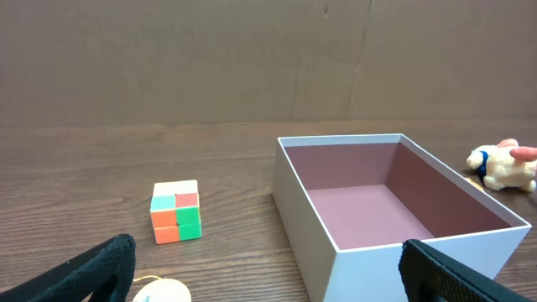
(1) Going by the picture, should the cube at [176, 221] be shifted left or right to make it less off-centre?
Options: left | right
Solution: right
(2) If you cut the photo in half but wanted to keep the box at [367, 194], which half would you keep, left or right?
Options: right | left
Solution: right
